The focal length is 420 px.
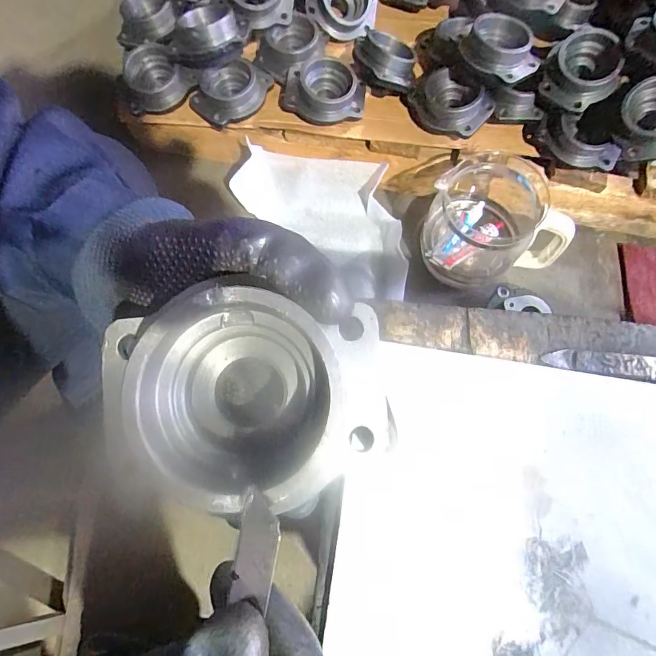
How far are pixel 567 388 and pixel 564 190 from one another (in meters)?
0.418

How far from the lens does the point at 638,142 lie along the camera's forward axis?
0.556 m

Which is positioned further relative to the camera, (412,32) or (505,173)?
(412,32)

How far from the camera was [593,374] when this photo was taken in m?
0.380

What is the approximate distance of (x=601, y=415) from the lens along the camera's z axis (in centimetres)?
36.8

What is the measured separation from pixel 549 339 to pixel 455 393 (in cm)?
11.1

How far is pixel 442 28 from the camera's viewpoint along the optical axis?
633mm

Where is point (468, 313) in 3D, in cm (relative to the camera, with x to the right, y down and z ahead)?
(13.7, -1.4, 41.2)

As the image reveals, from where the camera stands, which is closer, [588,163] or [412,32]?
[588,163]

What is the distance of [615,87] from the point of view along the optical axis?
55.5 cm

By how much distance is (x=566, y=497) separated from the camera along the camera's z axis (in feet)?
1.150

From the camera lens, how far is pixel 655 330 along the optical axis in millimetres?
405

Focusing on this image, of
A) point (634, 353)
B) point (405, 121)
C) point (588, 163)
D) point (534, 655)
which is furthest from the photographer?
point (405, 121)

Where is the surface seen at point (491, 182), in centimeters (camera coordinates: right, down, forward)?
(26.3, -23.3, 68.2)

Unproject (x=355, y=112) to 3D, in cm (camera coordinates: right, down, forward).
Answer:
(4.2, -33.0, 64.7)

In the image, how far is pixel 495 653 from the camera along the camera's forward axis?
12.65 inches

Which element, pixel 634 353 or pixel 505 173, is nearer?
pixel 634 353

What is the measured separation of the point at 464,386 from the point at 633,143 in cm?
44.7

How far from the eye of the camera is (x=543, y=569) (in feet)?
1.100

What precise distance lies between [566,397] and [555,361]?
3.6 cm

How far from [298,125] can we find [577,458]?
59.3 cm

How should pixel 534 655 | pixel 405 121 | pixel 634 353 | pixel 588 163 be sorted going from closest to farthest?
pixel 534 655, pixel 634 353, pixel 588 163, pixel 405 121

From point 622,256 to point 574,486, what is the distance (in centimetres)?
50.7
